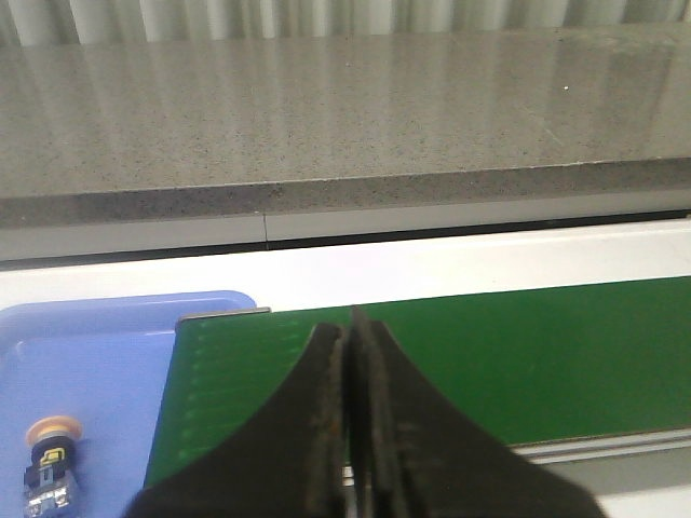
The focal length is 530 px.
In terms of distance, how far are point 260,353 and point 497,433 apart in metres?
0.183

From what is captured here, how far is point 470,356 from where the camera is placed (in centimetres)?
40.8

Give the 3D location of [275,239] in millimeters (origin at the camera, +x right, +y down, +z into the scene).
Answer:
(-86, 5, 641)

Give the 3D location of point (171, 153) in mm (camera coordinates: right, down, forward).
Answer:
(-214, -99, 649)

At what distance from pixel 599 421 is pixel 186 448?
27.5 centimetres

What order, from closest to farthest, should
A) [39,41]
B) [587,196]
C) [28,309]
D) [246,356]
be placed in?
[246,356] → [28,309] → [587,196] → [39,41]

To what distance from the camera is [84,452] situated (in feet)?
1.385

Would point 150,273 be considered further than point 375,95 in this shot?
No

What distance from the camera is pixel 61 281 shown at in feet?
1.968

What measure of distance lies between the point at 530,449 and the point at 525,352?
0.082m

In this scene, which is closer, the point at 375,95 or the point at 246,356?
the point at 246,356

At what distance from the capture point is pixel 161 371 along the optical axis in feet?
1.586

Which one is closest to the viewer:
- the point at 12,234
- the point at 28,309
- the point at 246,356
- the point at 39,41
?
the point at 246,356

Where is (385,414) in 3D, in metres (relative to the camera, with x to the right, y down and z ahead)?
(0.006, 0.027, 0.079)

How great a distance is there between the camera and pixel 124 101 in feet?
2.589

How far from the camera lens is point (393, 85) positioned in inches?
32.43

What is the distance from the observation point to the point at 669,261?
23.85 inches

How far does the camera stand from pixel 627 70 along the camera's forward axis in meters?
0.848

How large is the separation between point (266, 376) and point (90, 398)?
6.98 inches

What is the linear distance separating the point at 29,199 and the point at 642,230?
709 millimetres

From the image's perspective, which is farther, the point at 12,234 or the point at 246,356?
the point at 12,234

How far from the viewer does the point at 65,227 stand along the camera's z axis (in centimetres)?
59.8

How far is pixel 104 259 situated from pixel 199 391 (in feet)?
1.031
